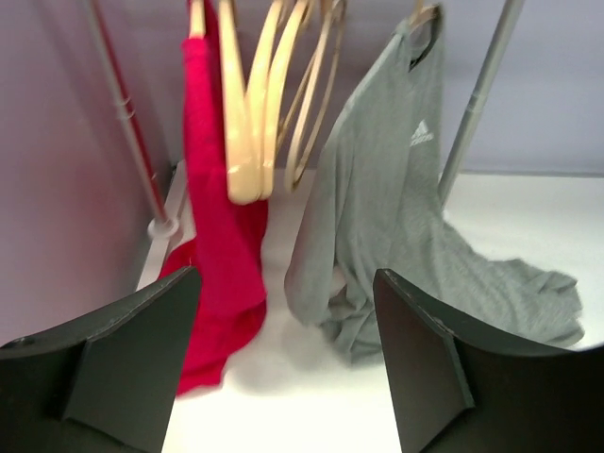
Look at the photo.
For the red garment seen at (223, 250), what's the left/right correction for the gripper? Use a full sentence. To be in line with the red garment, the fingertips should slide 7.0cm left.
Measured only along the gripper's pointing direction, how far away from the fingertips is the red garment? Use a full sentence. The along-axis distance from the fingertips to the red garment works out to 13.7cm.
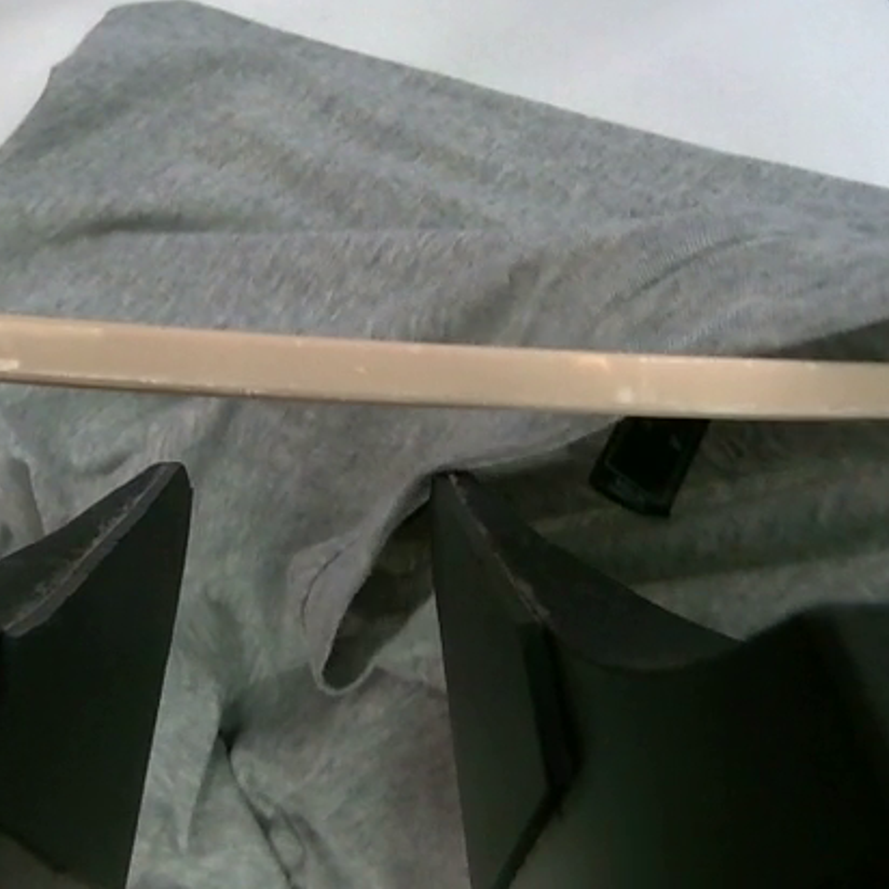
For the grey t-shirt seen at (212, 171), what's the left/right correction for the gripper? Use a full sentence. To be in line with the grey t-shirt, the fingertips should slide 3.6cm left.
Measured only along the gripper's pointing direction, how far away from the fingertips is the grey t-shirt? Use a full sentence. The along-axis distance from the fingertips to the grey t-shirt works out to 14.8cm.
